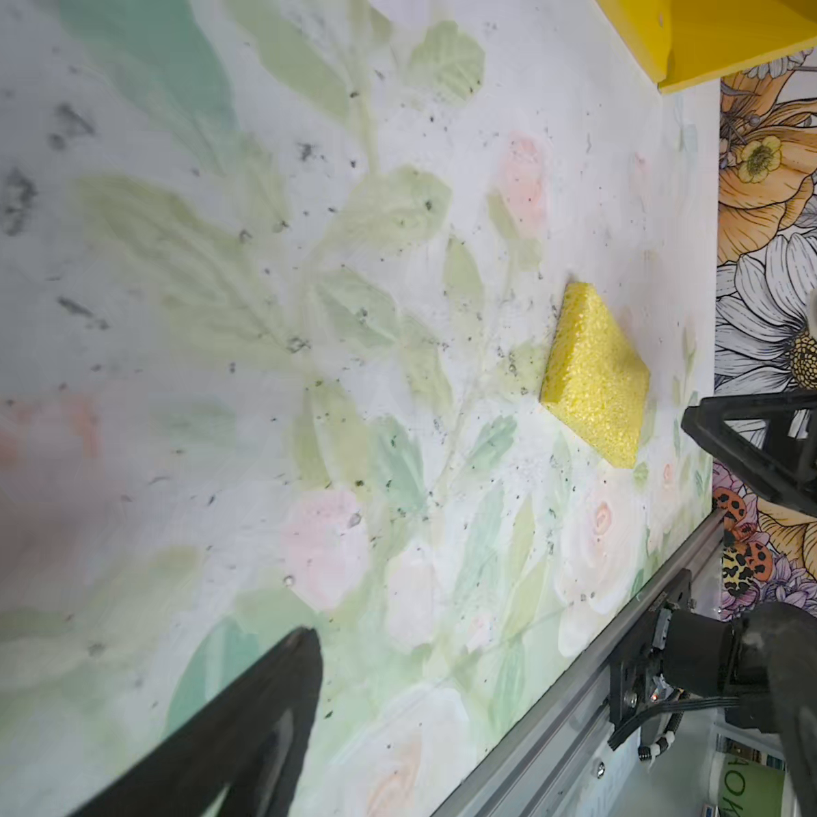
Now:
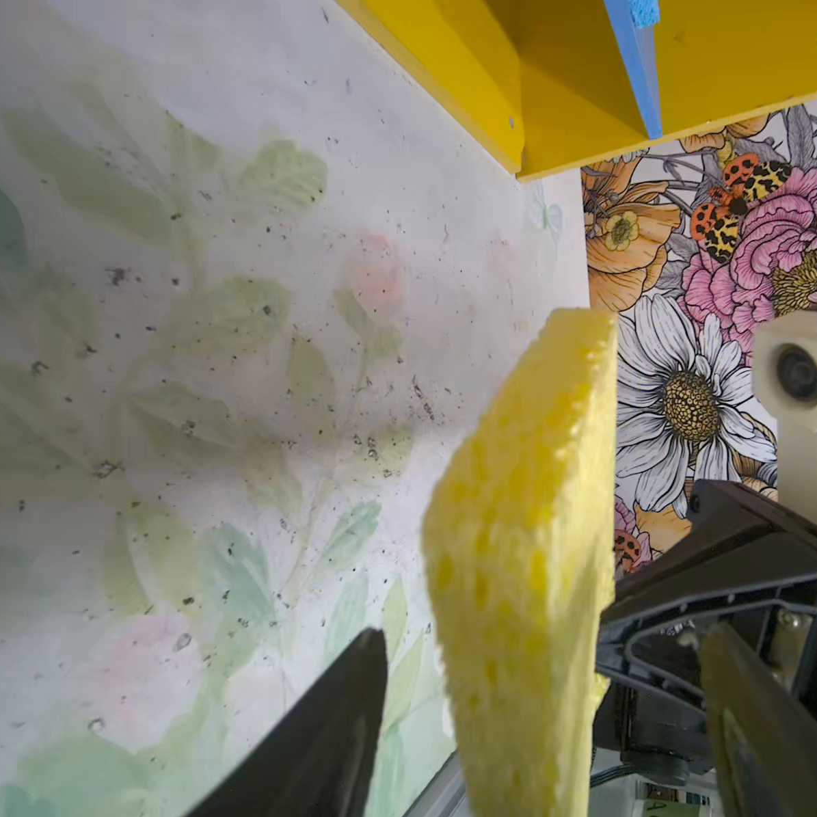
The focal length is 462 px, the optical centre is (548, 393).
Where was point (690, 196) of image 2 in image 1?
out of view
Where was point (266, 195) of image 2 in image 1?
[431, 81]
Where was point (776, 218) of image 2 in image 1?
out of view
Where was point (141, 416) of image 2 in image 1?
[324, 297]
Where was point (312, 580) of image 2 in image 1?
[458, 484]
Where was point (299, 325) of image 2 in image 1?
[455, 225]
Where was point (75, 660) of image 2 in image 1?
[273, 519]
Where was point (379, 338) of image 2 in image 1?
[523, 250]
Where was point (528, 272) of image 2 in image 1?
[662, 198]
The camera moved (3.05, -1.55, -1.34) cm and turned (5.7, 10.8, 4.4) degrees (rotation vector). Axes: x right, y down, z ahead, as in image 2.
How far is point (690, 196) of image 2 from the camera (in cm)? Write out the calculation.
Same point in image 1: out of view, so can't triangulate
Depth ≈ 71.5 cm
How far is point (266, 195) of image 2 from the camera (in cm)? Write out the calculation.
Same point in image 1: (431, 81)
Lens distortion: small, but non-square pixels can throw off triangulation
Depth ≈ 20.3 cm
